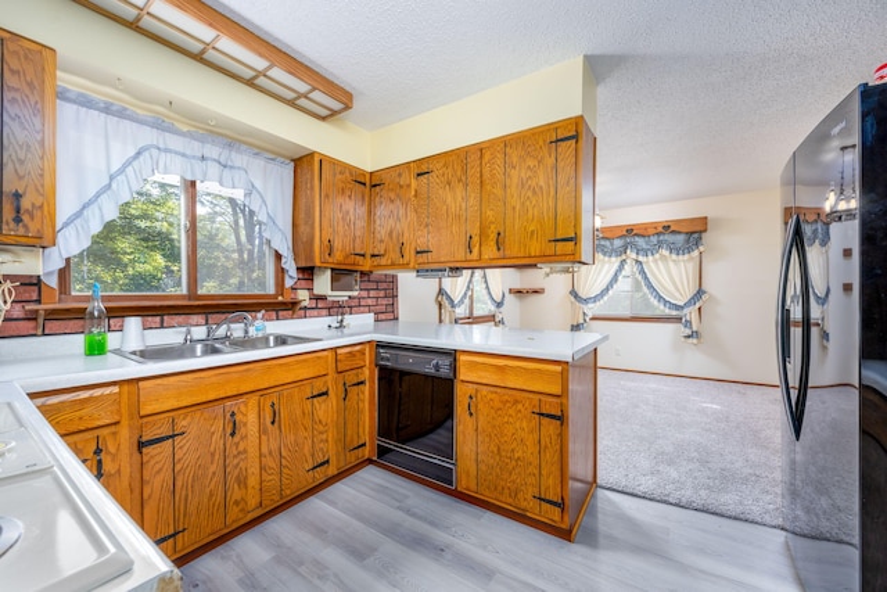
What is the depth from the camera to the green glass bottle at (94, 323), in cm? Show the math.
Opposite edges: (95, 281), (95, 356)
Actual size across the line of sight: about 34.1 cm
Size in the image = 356 - 281 = 75 px
Focal length: about 370 px
Distance from the camera = focal length * actual size / size in the image = 370 * 34.1 / 75 = 168.2 cm
